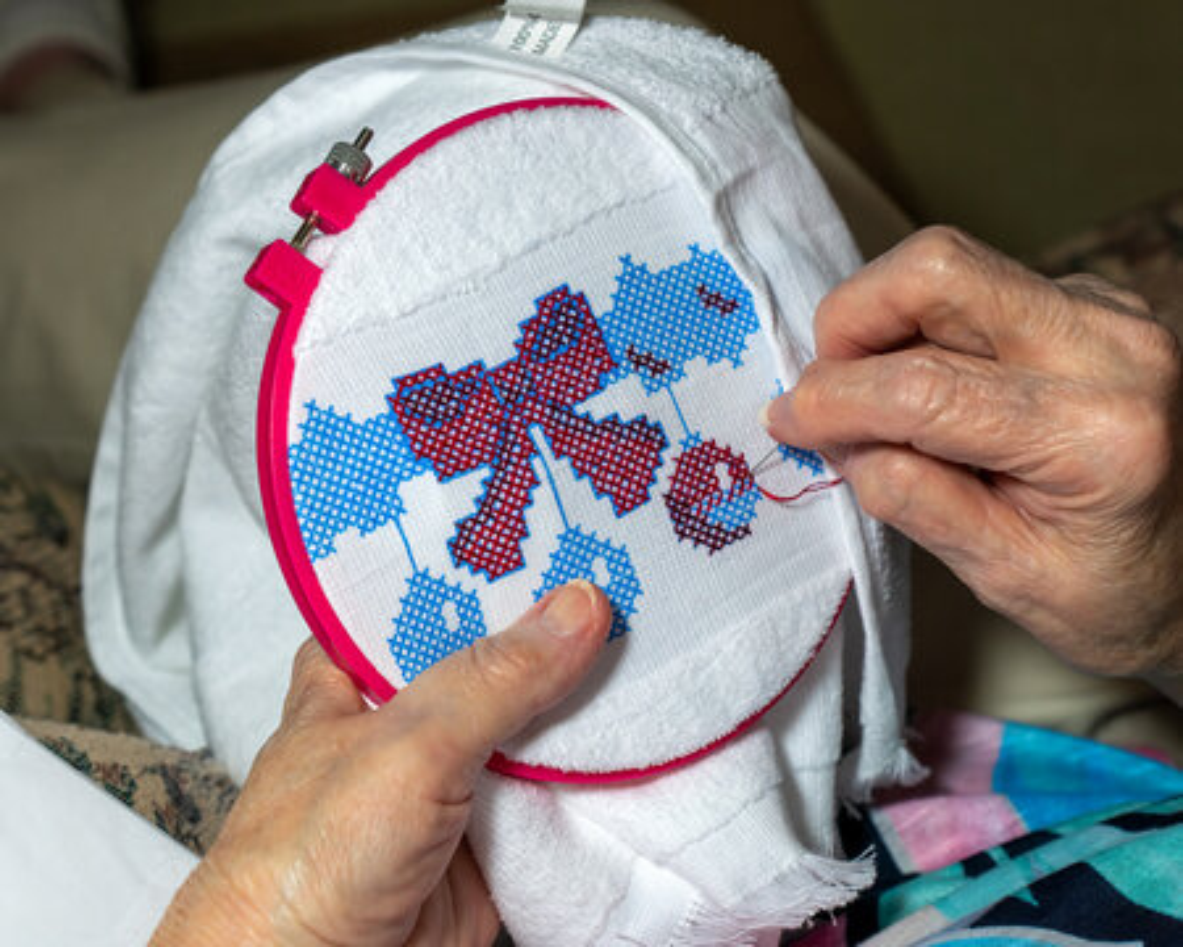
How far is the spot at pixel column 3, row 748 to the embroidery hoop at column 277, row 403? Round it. Roughly 14 cm.
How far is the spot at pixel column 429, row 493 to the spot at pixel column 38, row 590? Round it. Roughly 23 cm.
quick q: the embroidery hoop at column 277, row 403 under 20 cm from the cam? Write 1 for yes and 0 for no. 0
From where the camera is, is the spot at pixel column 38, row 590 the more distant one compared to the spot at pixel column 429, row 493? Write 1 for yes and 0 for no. 1
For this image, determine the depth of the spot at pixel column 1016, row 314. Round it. Around 55 cm.
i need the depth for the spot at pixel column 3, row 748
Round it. About 57 cm.
